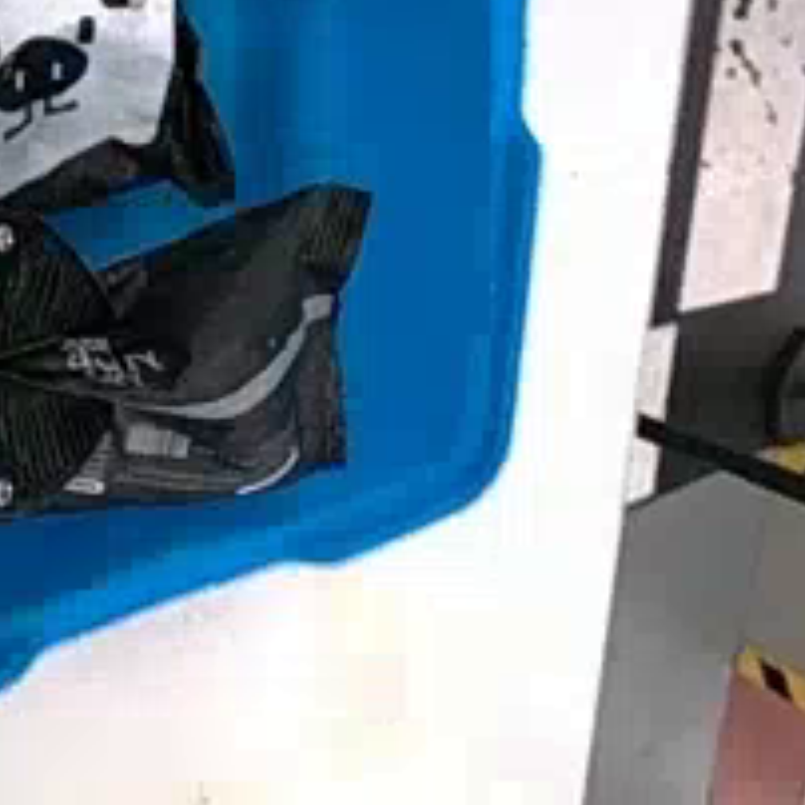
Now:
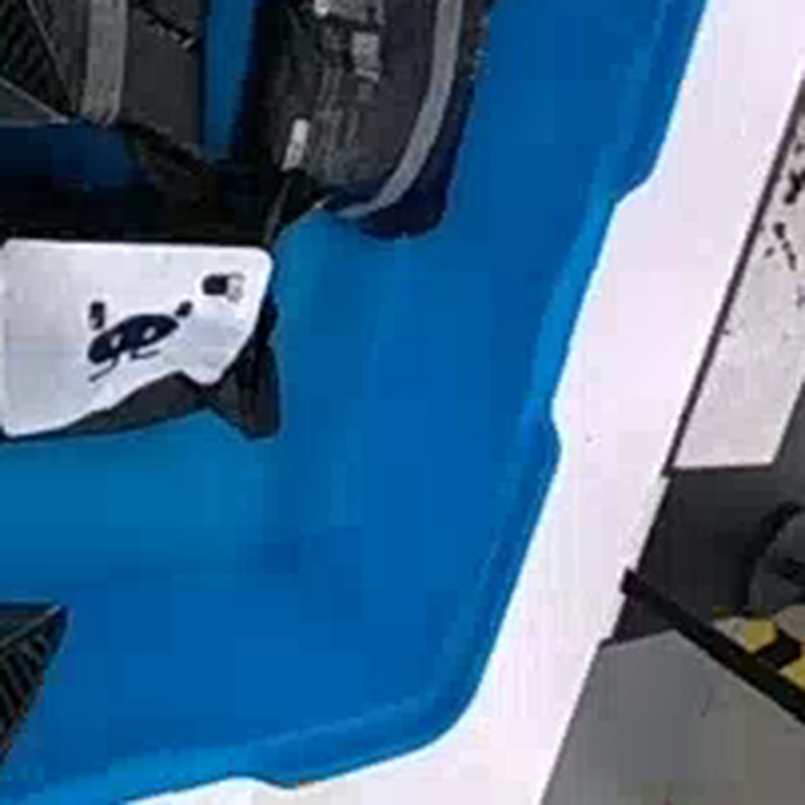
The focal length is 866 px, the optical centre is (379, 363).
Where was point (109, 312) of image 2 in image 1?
[0, 38]
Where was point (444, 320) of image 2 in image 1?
[390, 54]
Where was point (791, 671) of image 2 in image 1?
out of view
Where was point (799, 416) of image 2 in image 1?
[792, 237]
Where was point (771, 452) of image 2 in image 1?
[771, 278]
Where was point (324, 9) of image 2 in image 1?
out of view
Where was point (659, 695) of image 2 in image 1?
[712, 540]
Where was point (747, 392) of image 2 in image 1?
[735, 223]
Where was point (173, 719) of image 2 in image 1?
[200, 509]
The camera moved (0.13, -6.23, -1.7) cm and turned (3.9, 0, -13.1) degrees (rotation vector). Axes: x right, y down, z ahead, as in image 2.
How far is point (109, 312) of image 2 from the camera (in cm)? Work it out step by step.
Match in image 1: (0, 38)
Lens distortion: small
Without the rotation = (0, 38) rotated by (-3.9, 0, 13.1) degrees = (85, 29)
Disparity in y = 29 - 312 = -283 px
Pixels from centre = 29 - 363 = -334 px
Depth = (focal length * move down - pixels from centre * move ahead) / disparity = (866 * (-6.23) - (-334) * (-1.7)) / (-283) = (-5395.18 - 567.8) / (-283) = -5962.98 / (-283) = 21.1 cm
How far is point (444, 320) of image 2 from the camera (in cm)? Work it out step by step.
Match in image 1: (390, 54)
Lens distortion: small
Without the rotation = (390, 54) rotated by (-3.9, 0, 13.1) degrees = (451, 129)
Disparity in y = 129 - 320 = -191 px
Pixels from centre = 129 - 363 = -234 px
Depth = (focal length * move down - pixels from centre * move ahead) / disparity = (866 * (-6.23) - (-234) * (-1.7)) / (-191) = (-5395.18 - 397.8) / (-191) = -5792.98 / (-191) = 30.3 cm
